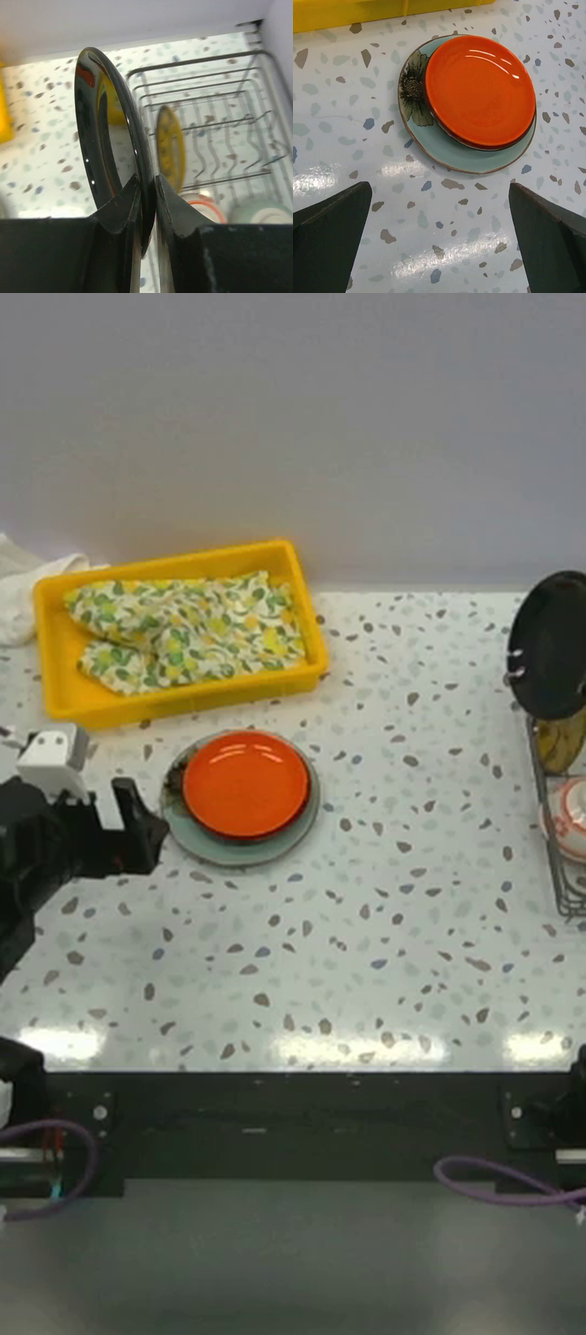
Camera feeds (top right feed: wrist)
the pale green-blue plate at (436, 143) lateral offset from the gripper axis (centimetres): left by 1
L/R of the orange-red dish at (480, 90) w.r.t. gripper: right
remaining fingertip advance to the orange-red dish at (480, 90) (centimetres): 19
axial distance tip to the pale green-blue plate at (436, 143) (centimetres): 12
